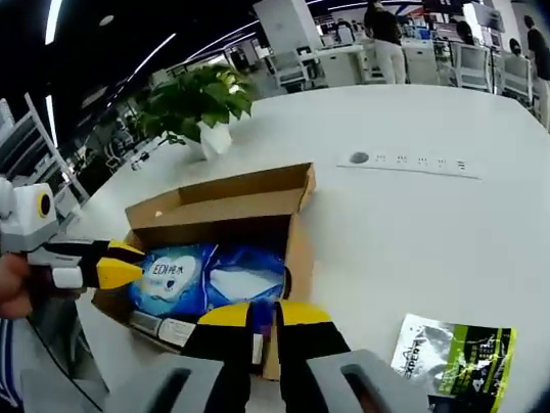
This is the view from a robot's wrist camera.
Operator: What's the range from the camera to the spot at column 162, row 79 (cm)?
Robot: 481.5 centimetres
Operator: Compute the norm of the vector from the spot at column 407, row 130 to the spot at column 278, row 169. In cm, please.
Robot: 32.7 centimetres
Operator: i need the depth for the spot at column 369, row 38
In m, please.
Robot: 1.758 metres
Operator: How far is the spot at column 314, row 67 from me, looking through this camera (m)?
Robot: 2.817 metres
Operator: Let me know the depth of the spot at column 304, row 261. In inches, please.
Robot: 8.5 inches
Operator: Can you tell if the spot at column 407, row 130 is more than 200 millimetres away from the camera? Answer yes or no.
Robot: yes
